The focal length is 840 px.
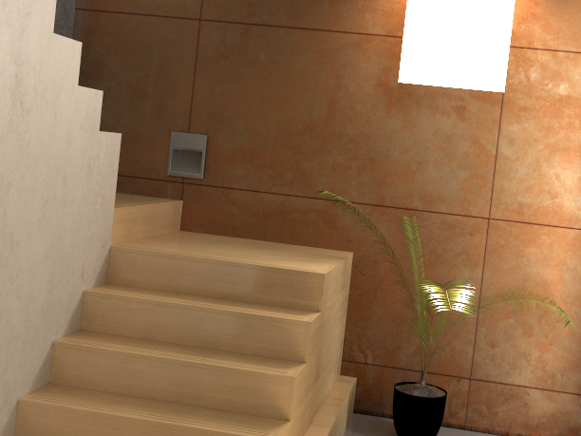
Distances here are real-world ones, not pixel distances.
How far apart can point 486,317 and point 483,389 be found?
41 centimetres

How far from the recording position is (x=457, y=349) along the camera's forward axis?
188 inches

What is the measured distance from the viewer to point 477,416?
4779 millimetres

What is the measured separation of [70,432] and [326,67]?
2487mm

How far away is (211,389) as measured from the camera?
11.5 feet

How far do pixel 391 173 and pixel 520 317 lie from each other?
1090 millimetres

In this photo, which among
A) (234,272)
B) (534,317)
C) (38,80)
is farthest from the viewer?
(534,317)

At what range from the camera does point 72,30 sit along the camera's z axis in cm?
514

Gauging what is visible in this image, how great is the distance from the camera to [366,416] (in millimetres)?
4884

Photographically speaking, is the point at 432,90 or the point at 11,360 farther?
the point at 432,90

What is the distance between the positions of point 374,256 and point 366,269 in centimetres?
8

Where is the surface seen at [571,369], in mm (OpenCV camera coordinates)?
(1570, 847, 4658)

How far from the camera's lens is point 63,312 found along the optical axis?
3696 millimetres

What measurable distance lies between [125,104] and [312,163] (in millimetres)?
1196

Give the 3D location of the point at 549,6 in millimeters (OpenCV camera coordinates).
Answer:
(1437, -1176, 4567)

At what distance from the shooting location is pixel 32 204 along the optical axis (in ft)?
10.9

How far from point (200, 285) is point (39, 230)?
0.89m

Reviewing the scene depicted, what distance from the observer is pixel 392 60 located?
4.76m

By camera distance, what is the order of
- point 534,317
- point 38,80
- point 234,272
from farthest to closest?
1. point 534,317
2. point 234,272
3. point 38,80

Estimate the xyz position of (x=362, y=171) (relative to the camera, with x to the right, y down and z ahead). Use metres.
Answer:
(0.41, -0.27, 4.83)

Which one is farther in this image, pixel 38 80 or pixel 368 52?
pixel 368 52

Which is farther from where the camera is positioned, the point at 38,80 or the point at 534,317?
the point at 534,317

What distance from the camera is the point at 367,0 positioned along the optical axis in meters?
4.77
